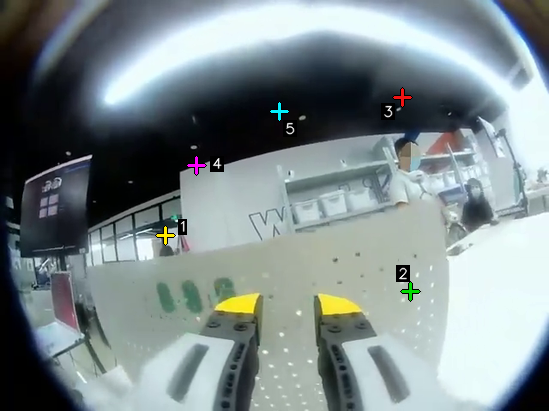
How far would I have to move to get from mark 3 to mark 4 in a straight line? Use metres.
Around 3.65 meters
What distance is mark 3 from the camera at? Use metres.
Around 2.00 meters
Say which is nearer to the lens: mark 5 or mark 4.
Mark 5
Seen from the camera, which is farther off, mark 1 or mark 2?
Mark 1
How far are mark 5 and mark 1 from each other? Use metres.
Around 3.50 meters
